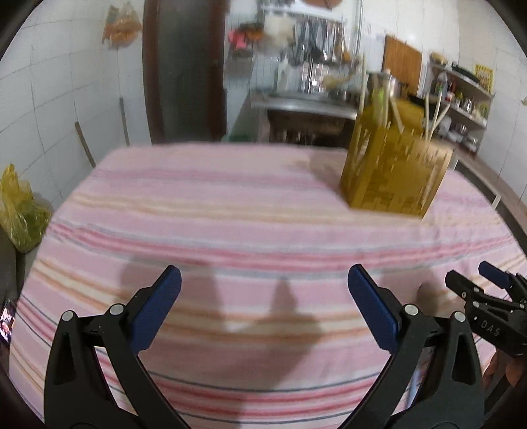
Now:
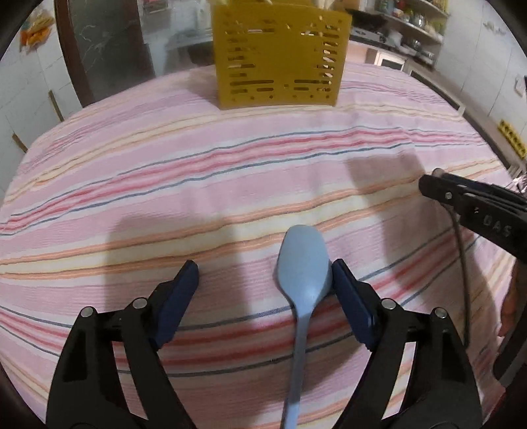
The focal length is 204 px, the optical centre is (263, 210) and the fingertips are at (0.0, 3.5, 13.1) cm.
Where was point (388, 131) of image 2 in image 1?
[455, 244]
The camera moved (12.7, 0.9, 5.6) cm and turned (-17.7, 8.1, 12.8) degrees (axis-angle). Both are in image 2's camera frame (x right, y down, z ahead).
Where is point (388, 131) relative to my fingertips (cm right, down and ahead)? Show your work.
Same point in image 1: (455, 244)
Lens distortion: too large to triangulate
Depth by eye ≈ 19.8 cm
Right of the camera ≈ 14.9 cm
Down from the camera ≈ -9.3 cm
Offset = (right, down, depth) - fingertips = (14.9, -9.3, 19.8) - (0.0, 3.5, 13.1) = (14.9, -12.8, 6.7) cm
Would closing now pinch that exact spot? no
